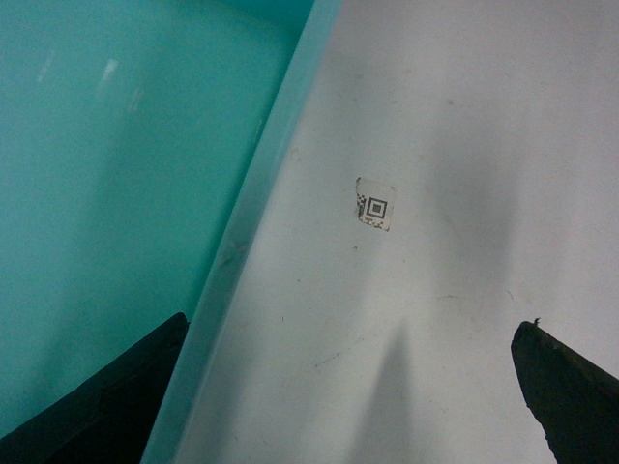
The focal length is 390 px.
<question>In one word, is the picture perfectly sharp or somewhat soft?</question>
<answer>Soft</answer>
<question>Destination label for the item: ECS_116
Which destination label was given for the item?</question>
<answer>The item's destination label is ECS_116.</answer>
<question>Is the small square sticker at (x=374, y=205) more in the foreground than the point at (x=213, y=448)?</question>
<answer>Nope.</answer>
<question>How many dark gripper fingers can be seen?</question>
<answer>Two fingers</answer>
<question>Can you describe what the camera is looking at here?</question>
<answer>A pale grey, slightly scuffed surface fills the right side, with a small torn piece of printed code stuck to it. A rounded light-blue edge runs diagonally beside it, and a smooth teal surface lies to the left. Two dark gripper fingers reach in from the lower corners.</answer>
